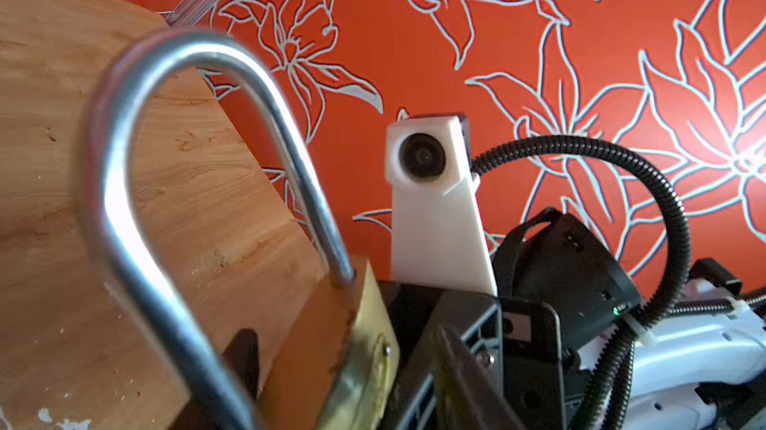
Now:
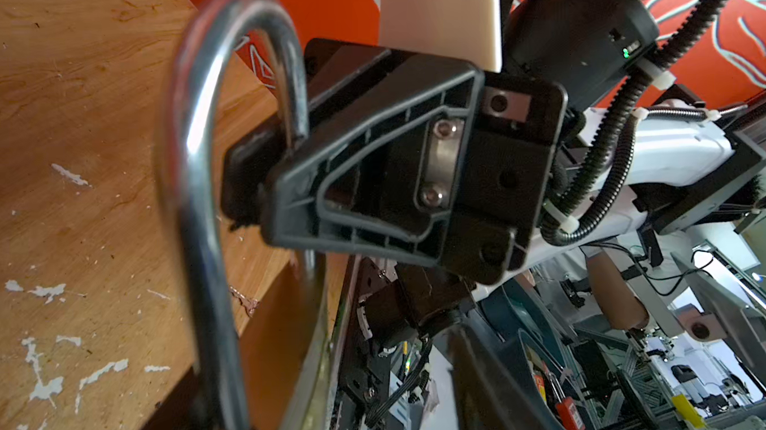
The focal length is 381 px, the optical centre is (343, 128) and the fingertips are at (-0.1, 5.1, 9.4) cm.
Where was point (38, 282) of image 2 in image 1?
[67, 414]
